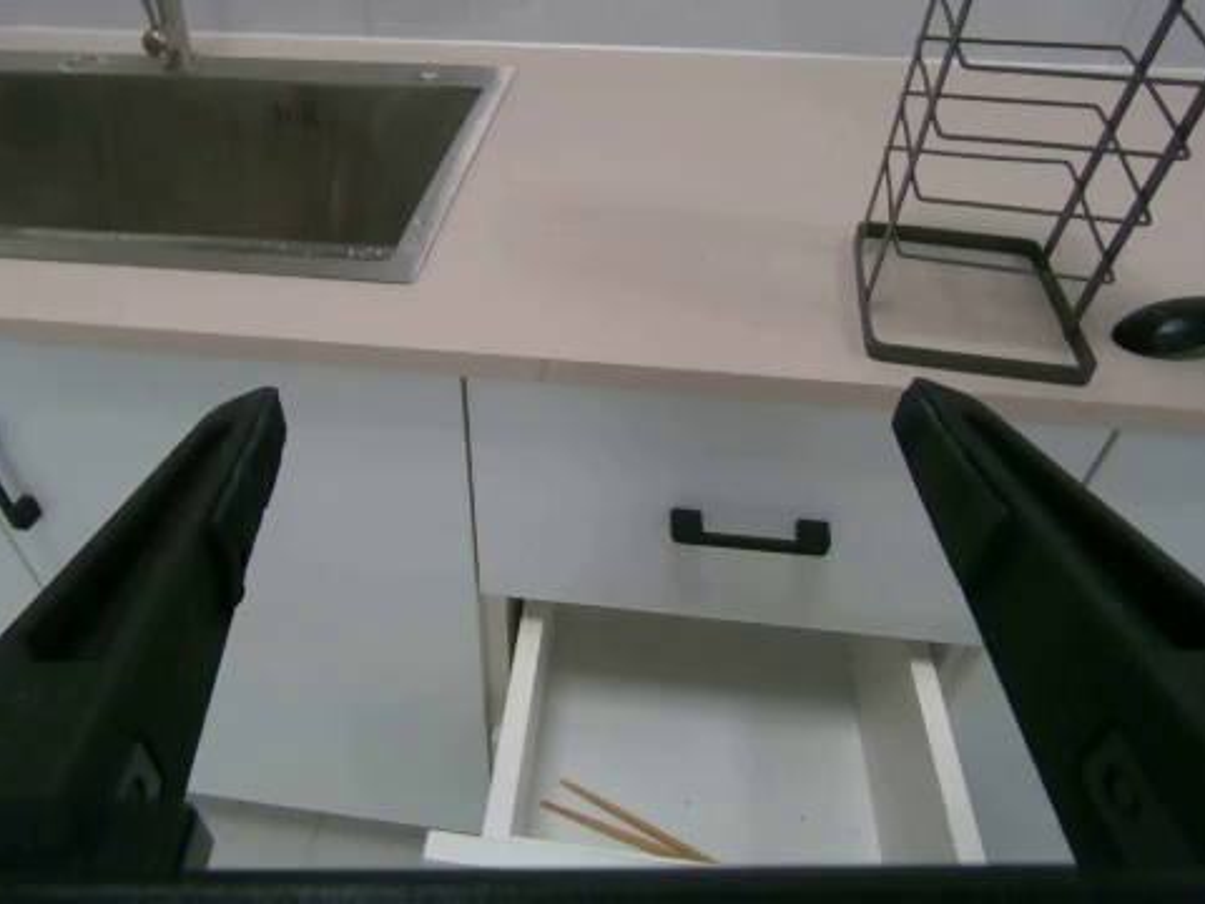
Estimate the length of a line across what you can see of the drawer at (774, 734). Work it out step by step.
Real span: about 31.8 cm
Opposite edges: (500, 734), (950, 734)
Span in pixels = 950 - 500 = 450 px
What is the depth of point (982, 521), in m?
0.106
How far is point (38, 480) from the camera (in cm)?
58.4
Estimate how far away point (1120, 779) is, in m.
0.082
